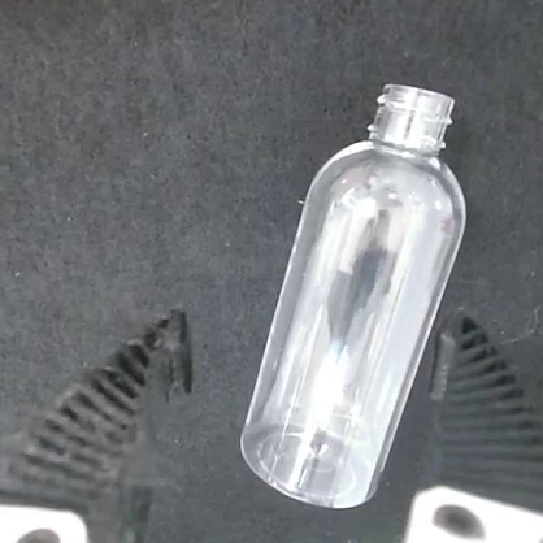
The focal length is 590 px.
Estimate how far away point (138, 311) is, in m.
0.18
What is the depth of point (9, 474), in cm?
8.7
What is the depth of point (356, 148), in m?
0.15
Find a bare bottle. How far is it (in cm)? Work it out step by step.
Pixel: (363, 298)
Edge pixels: (292, 497), (426, 90)
Size in the image = √((426 - 292)² + (497 - 90)²) = 428 px
Physical size ≈ 10.7 cm
Depth = focal length · physical size / size in the image = 590 · 10.7 / 428 = 14.8 cm
